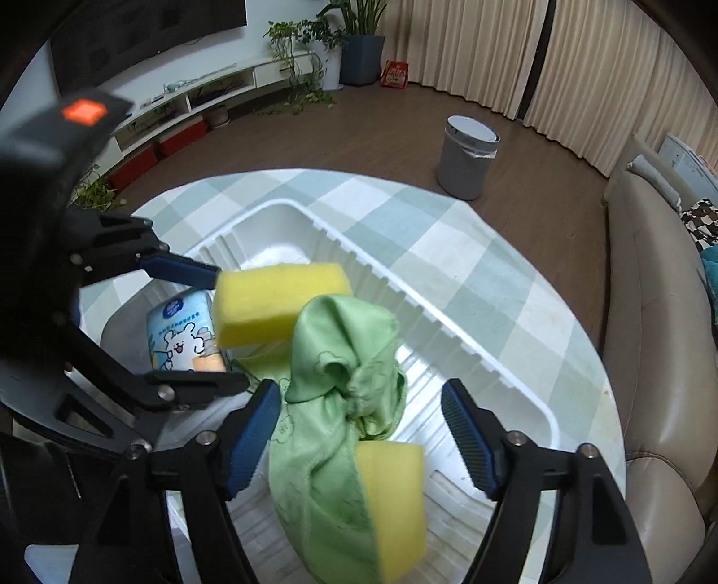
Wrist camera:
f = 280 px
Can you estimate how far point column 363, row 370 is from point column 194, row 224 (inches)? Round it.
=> 10 in.
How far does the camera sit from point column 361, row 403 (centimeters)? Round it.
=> 10 cm.
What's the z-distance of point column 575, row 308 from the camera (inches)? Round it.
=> 29 in.
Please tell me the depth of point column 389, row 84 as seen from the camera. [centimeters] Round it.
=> 181 cm.
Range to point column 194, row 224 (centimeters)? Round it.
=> 23 cm.
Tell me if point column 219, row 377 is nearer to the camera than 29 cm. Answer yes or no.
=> Yes.
